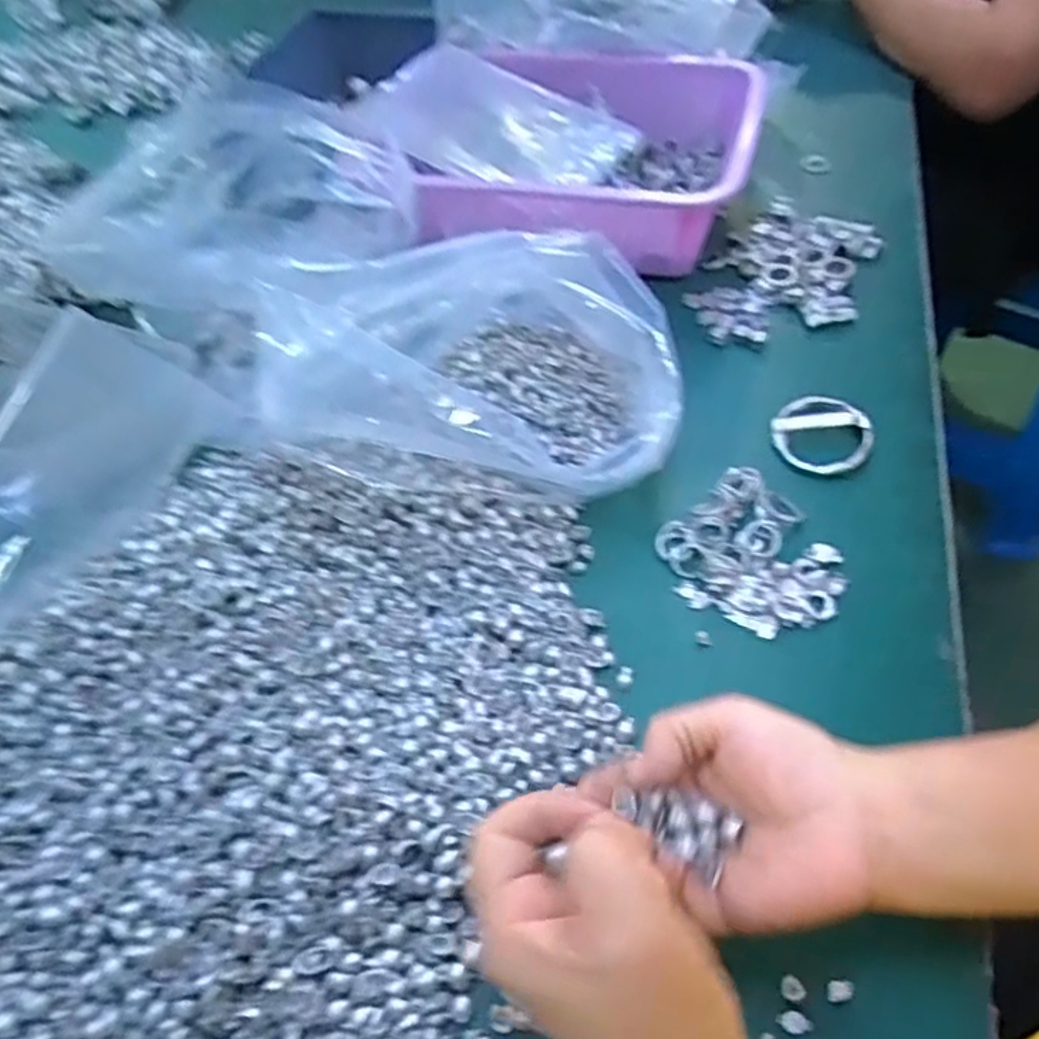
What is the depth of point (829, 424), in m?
0.521
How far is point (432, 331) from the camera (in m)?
0.460
